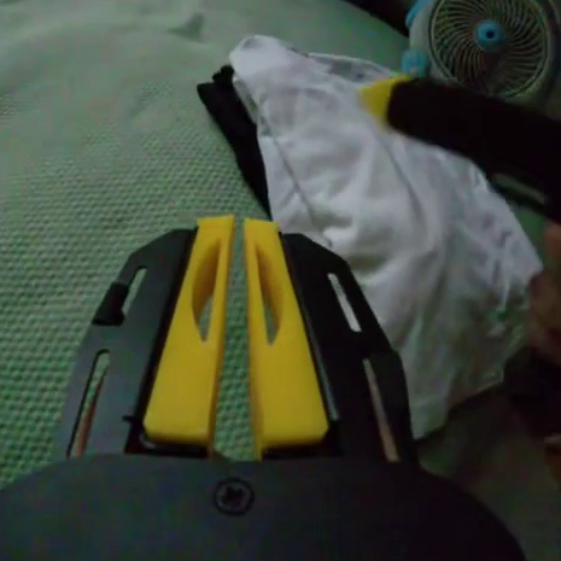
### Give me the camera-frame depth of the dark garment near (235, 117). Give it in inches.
around 11.9 in

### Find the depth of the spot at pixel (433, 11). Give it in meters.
around 0.449 m

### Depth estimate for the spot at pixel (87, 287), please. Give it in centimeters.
around 22.0 cm

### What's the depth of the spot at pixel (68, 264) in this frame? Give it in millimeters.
around 221 mm

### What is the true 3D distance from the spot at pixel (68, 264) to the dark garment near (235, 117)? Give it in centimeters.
around 20.3 cm

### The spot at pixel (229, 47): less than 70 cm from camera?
yes

